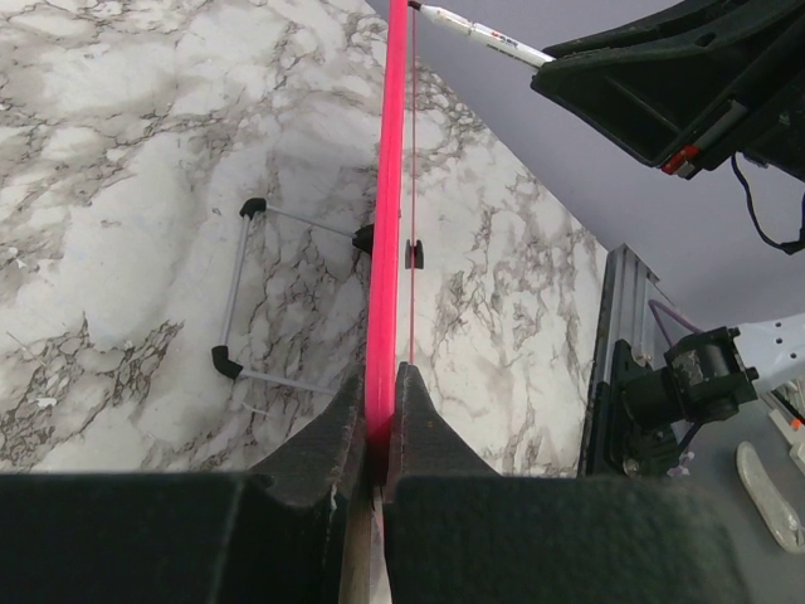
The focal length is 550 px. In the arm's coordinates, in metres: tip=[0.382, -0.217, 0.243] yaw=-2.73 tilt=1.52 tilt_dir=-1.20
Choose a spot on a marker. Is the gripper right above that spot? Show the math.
Marker: pixel (506, 44)
Spot straight below the gripper: (164, 542)
Offset right in the picture ≈ 0.055 m
Offset up in the picture ≈ 0.200 m
Picture right, in the arm's axes = (cos(yaw), sin(yaw)) = (cos(-2.73), sin(-2.73)) = (-0.916, -0.400)
Picture up, in the arm's axes = (-sin(yaw), cos(yaw)) = (0.400, -0.916)
Move = offset right × picture right + offset up × picture up = 0.055 × (-0.916, -0.400) + 0.200 × (0.400, -0.916) = (0.030, -0.205) m
New position = tip + move = (0.382, -0.217) + (0.030, -0.205) = (0.412, -0.422) m
Length of the move = √(0.030² + (-0.205)²) = 0.207 m
Lined up (within 0.02 m)? 0.207 ≥ 0.02, so no
